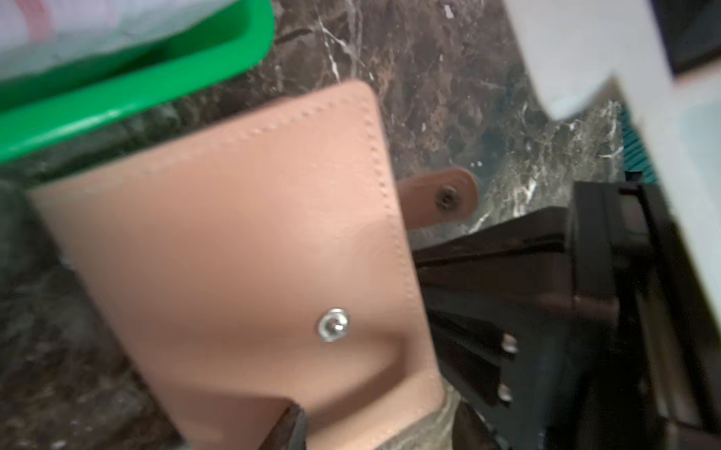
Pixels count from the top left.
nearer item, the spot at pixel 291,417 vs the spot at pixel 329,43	the spot at pixel 291,417
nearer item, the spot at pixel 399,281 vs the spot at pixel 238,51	the spot at pixel 238,51
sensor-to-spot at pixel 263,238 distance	0.078 metres
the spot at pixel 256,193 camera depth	0.075 metres
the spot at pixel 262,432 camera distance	0.088 metres
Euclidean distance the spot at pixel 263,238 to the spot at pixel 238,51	0.037 metres
